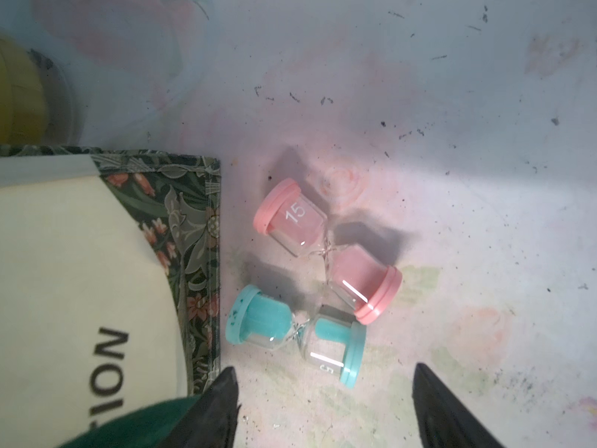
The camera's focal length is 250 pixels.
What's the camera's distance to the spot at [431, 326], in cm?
~19.0 cm

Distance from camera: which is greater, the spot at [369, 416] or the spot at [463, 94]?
The spot at [369, 416]

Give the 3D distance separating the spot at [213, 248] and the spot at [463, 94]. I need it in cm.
~22.4 cm

